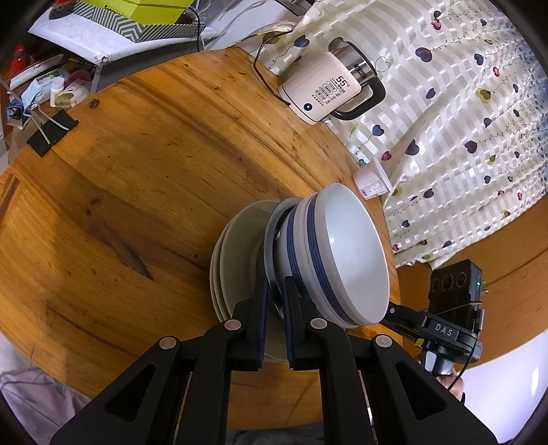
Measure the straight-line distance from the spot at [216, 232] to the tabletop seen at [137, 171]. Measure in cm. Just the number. 9
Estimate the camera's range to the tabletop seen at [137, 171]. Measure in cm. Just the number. 15
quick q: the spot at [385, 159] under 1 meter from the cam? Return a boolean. True
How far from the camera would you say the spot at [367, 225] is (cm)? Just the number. 19
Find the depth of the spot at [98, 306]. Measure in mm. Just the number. 96
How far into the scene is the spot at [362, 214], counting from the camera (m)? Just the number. 0.19
